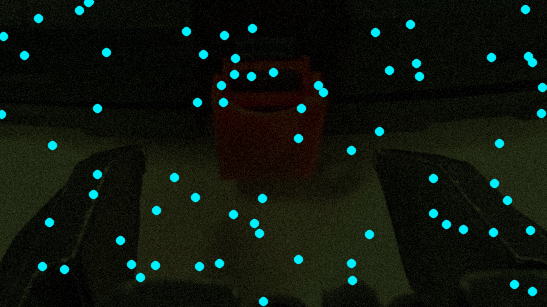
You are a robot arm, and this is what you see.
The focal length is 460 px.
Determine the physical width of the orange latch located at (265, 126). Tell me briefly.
Just about 27 millimeters.
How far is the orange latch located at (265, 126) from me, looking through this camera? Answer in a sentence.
The camera is 110 millimeters from the orange latch located at (265, 126).
